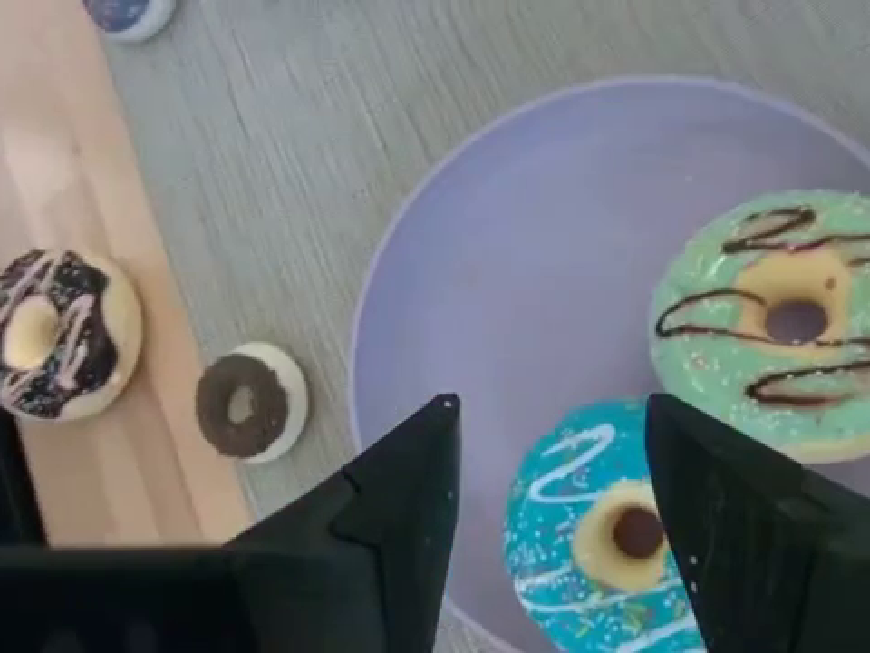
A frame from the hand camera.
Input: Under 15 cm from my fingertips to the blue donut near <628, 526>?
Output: Yes.
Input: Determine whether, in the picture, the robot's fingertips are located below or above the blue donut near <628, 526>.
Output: Above.
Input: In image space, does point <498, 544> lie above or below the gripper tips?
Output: Below.
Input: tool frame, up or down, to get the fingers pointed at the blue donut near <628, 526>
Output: Down.
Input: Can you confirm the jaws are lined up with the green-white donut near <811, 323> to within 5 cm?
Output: No.
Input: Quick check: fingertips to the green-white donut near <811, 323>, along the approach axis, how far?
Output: 6.8 cm.
